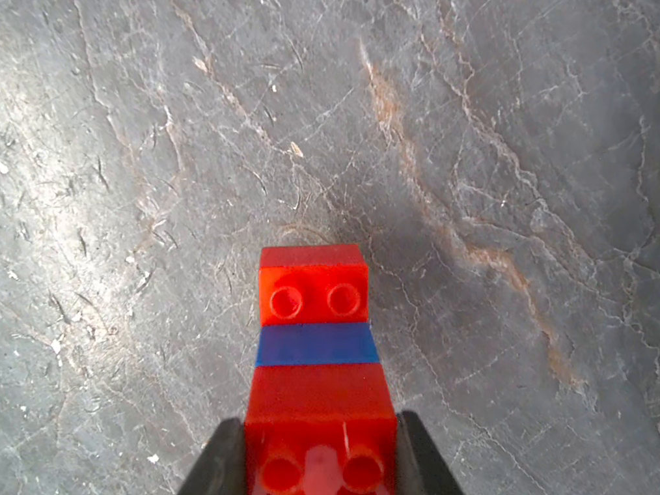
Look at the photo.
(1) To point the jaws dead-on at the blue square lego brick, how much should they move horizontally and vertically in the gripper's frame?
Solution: 0.3 inches left, 0.3 inches up
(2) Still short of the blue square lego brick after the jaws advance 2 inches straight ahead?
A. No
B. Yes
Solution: A.
